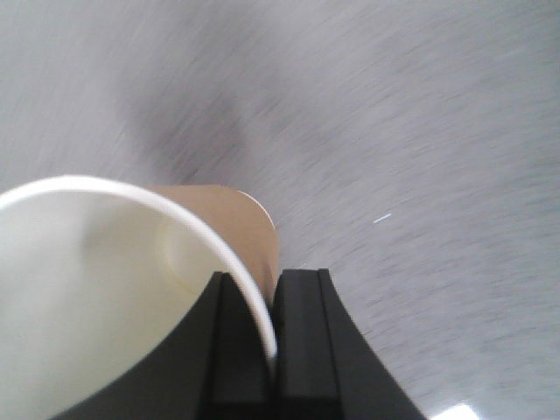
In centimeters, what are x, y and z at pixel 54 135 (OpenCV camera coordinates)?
(-18.9, -5.0, 38.2)

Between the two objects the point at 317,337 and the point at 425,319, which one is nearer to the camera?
the point at 317,337

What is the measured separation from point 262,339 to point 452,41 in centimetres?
30.8

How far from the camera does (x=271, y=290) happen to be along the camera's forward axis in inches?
4.58

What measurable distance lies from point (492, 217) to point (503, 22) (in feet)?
0.47

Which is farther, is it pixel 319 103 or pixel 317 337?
pixel 319 103

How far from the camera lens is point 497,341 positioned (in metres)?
0.29

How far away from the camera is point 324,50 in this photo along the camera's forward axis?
0.34 meters

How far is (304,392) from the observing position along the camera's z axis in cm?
7.0

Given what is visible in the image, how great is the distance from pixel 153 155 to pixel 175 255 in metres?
0.19

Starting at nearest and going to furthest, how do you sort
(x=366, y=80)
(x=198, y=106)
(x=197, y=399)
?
(x=197, y=399)
(x=366, y=80)
(x=198, y=106)

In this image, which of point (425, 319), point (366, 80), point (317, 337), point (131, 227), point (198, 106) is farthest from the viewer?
point (198, 106)

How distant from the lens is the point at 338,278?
1.035 feet

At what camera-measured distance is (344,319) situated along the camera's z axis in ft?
0.30

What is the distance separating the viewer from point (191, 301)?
187mm

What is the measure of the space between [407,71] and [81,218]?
27.1 cm

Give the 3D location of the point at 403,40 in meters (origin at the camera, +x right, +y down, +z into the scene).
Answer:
(0.101, -0.115, 0.330)

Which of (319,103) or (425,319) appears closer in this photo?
(425,319)

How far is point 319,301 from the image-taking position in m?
0.10

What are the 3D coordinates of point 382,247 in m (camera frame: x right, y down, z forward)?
(0.081, 0.040, 0.312)

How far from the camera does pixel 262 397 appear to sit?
0.07m

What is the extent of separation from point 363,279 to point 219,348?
246 millimetres

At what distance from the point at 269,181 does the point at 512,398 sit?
0.22m
